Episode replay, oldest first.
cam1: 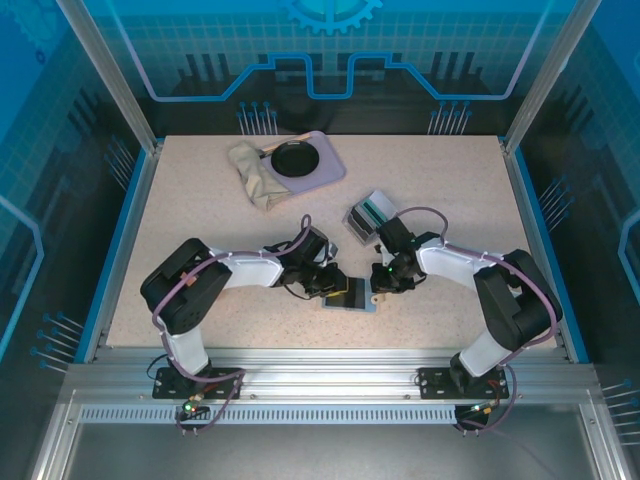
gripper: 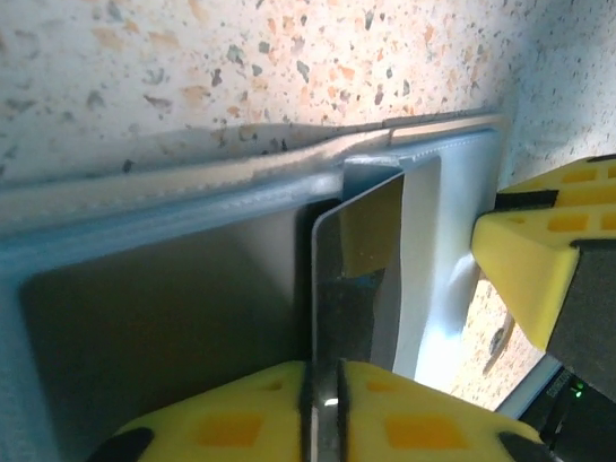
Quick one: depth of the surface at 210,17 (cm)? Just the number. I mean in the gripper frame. 7
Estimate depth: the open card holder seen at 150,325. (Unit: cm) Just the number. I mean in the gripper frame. 7
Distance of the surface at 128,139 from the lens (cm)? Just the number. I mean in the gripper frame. 7
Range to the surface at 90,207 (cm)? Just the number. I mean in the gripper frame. 7
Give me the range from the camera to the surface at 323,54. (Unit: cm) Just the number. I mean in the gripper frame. 8
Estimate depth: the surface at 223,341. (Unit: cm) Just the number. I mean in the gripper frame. 8
